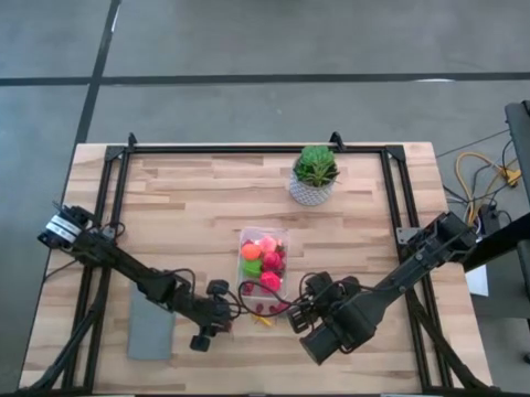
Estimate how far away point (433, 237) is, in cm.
62.8
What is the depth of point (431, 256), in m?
0.618
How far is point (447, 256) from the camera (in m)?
0.610
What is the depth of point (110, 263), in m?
0.698
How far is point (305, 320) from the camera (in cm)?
78.0
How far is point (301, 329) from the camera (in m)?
0.779
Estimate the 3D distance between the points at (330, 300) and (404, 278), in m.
0.184
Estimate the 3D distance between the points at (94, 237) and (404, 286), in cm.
73.5
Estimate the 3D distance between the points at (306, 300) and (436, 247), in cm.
31.5
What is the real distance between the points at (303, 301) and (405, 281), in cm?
25.9
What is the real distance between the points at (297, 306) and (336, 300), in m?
0.088
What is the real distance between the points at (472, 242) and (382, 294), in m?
0.197
